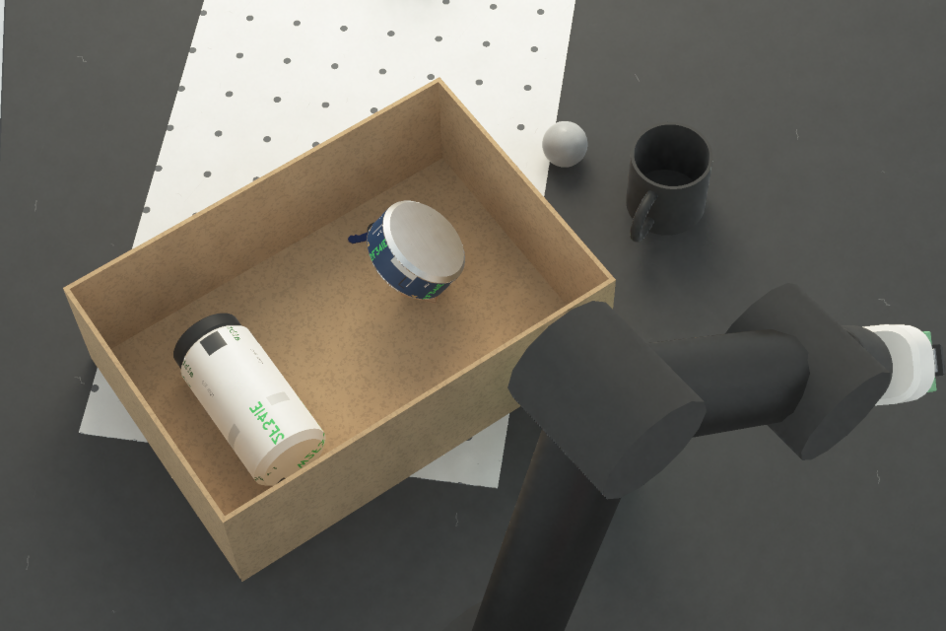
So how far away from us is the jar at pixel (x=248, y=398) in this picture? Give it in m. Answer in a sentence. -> I'd estimate 1.52 metres.
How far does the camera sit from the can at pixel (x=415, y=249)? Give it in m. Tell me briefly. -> Close to 1.56 metres.
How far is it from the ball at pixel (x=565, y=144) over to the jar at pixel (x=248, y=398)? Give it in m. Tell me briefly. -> Looks like 0.39 metres.
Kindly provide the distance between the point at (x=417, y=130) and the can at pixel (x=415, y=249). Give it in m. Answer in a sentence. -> It's about 0.15 metres.
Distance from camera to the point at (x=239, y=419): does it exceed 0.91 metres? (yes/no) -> Yes.
